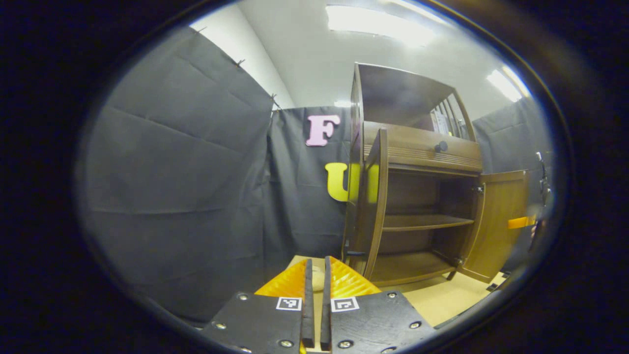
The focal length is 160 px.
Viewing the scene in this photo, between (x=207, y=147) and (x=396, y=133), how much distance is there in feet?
3.358

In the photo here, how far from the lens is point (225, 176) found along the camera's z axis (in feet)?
3.120

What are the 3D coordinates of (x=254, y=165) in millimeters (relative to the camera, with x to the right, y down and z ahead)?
(-494, -132, 1239)

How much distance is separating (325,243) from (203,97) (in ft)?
4.988

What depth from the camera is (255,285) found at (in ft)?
3.142

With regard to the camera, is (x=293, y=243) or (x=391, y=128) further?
(x=293, y=243)

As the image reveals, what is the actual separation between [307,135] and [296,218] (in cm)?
82.1

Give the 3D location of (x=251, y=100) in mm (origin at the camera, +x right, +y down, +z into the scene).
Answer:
(-572, -826, 1192)

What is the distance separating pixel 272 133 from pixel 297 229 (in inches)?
38.60

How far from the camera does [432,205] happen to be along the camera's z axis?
64.9 cm

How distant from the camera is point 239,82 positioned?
1.001 metres

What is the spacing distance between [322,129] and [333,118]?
0.176m

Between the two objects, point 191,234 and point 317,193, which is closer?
point 191,234

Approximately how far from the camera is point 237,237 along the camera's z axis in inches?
37.56

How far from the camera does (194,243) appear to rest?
0.640m

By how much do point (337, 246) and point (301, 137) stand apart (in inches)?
43.31

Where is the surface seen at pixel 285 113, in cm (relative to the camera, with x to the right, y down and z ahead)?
(-28.6, -74.2, 141.4)

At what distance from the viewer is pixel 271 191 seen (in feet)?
4.182

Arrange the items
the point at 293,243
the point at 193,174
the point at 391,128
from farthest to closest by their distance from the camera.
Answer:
1. the point at 293,243
2. the point at 193,174
3. the point at 391,128

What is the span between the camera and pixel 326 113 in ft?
4.586

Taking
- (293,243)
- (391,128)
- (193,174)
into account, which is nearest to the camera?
(391,128)

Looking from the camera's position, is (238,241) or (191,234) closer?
(191,234)

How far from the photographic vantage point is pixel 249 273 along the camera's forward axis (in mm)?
948
